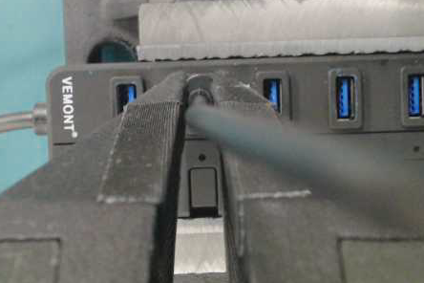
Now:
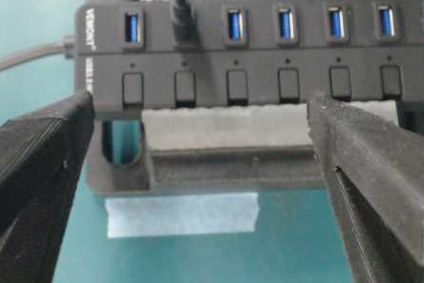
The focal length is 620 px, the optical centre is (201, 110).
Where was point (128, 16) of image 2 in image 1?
[121, 86]
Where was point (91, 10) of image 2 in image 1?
[69, 79]
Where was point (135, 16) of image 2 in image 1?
[131, 86]
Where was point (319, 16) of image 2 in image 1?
[393, 85]
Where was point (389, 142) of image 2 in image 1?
on the gripper
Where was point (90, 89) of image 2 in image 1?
hidden
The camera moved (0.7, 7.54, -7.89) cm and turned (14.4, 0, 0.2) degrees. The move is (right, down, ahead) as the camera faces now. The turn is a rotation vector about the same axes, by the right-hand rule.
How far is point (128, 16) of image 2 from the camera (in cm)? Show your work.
In image 1: (121, 86)
Lens distortion: small
Corrected for the turn = (121, 86) rotated by (-14.4, 0, -0.2) degrees = (119, 244)
Parallax in y = 244 - 16 = 228 px
Pixels from centre = 244 - 110 = 134 px
Depth = (focal length * move down - pixels from centre * move ahead) / parallax = (620 * 7.54 - 134 * (-7.89)) / 228 = (4674.8 - (-1057.26)) / 228 = 5732.06 / 228 = 25.1 cm
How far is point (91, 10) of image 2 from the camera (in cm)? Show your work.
In image 1: (69, 79)
Lens distortion: small
Corrected for the turn = (69, 79) rotated by (-14.4, 0, -0.2) degrees = (67, 237)
Parallax in y = 237 - 10 = 227 px
Pixels from centre = 237 - 110 = 127 px
Depth = (focal length * move down - pixels from centre * move ahead) / parallax = (620 * 7.54 - 127 * (-7.89)) / 227 = (4674.8 - (-1002.03)) / 227 = 5676.83 / 227 = 25.0 cm
